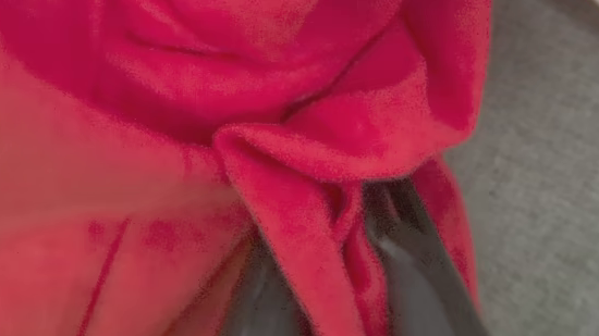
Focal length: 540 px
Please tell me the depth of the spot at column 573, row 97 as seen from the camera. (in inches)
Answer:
It's about 3.8 in away.
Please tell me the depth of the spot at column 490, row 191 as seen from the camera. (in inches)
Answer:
It's about 3.8 in away.
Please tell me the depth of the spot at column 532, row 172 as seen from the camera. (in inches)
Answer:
It's about 3.8 in away.
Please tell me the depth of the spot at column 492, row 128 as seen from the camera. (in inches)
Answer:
It's about 3.8 in away.
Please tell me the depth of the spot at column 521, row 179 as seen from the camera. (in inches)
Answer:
It's about 3.8 in away.
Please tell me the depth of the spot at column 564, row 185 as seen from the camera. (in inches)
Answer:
It's about 3.7 in away.
